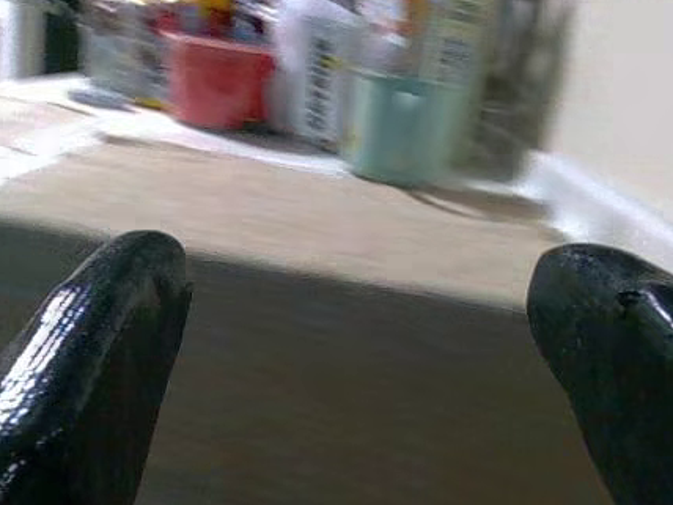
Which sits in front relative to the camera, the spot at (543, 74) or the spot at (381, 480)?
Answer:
spot at (381, 480)
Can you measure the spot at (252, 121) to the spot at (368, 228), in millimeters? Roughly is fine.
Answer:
288
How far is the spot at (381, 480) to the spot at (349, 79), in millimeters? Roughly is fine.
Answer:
347
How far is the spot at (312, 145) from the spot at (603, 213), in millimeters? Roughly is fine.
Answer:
273
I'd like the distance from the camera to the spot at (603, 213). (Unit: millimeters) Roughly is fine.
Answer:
376
